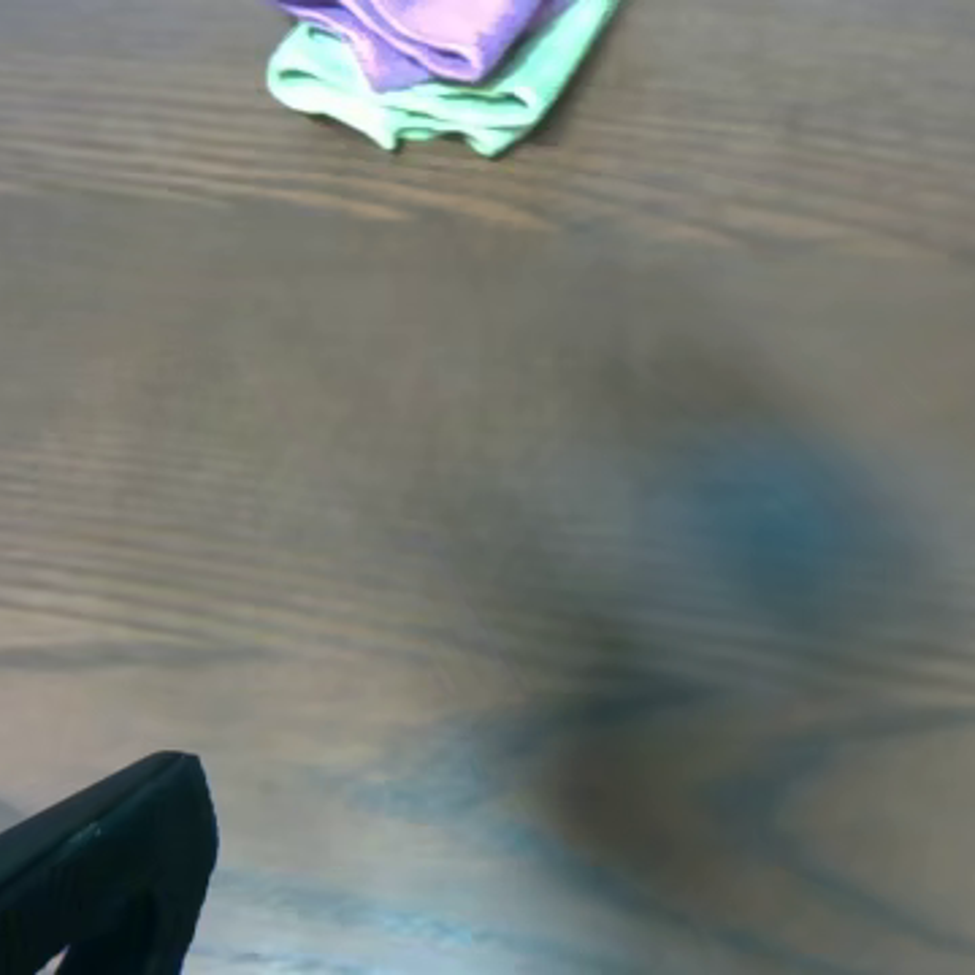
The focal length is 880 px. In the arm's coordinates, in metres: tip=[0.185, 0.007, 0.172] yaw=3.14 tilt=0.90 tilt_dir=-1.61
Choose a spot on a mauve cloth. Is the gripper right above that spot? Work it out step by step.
Mauve cloth: pixel (459, 44)
Going straight down, the gripper lands at: (575, 865)
Offset right in the image: about -0.050 m
Offset up in the image: about 0.276 m
Image right, in the arm's axes = (cos(yaw), sin(yaw)) = (cos(3.14), sin(3.14)) = (-1.000, 0.002)
Image up, in the arm's axes = (-sin(yaw), cos(yaw)) = (-0.002, -1.000)
Move = offset right * image right + offset up * image up = -0.050 * (-1.000, 0.002) + 0.276 * (-0.002, -1.000) = (0.049, -0.276) m
New position = tip + move = (0.185, 0.007) + (0.049, -0.276) = (0.234, -0.269) m
Distance to move = sqrt(0.049^2 + (-0.276)^2) = 0.280 m
Lined up (within 0.02 m)? 0.280 >= 0.02, so no
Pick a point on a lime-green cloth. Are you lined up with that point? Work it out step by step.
Lime-green cloth: pixel (496, 109)
Going straight down, the gripper lands at: (575, 865)
Offset right in the image: about -0.038 m
Offset up in the image: about 0.276 m
Image right, in the arm's axes = (cos(yaw), sin(yaw)) = (cos(3.14), sin(3.14)) = (-1.000, 0.002)
Image up, in the arm's axes = (-sin(yaw), cos(yaw)) = (-0.002, -1.000)
Move = offset right * image right + offset up * image up = -0.038 * (-1.000, 0.002) + 0.276 * (-0.002, -1.000) = (0.037, -0.276) m
New position = tip + move = (0.185, 0.007) + (0.037, -0.276) = (0.222, -0.269) m
Distance to move = sqrt(0.037^2 + (-0.276)^2) = 0.278 m
Lined up (within 0.02 m)? 0.278 >= 0.02, so no
